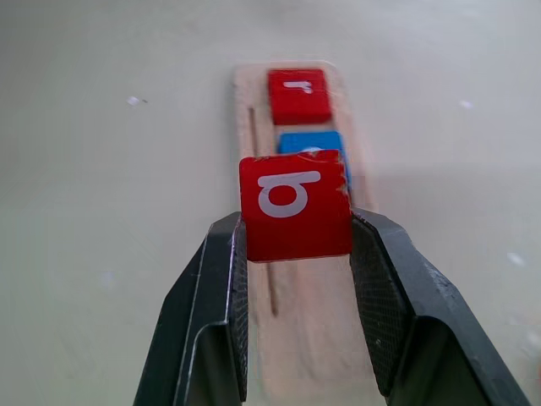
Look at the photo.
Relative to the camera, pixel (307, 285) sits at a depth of 15 cm.
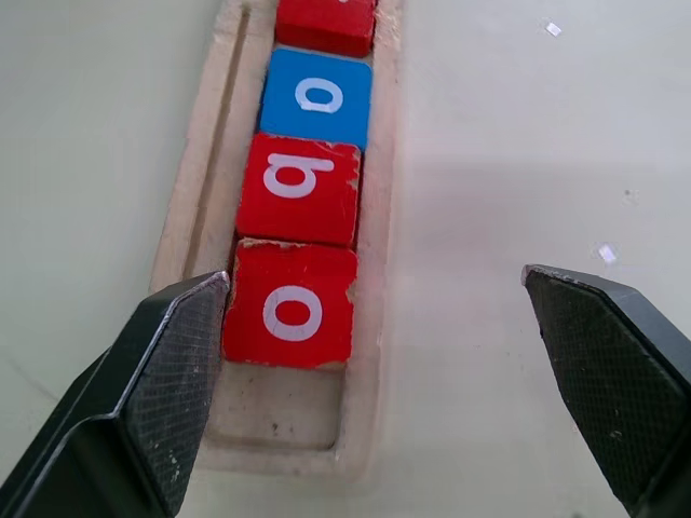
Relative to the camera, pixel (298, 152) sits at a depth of 12 cm.
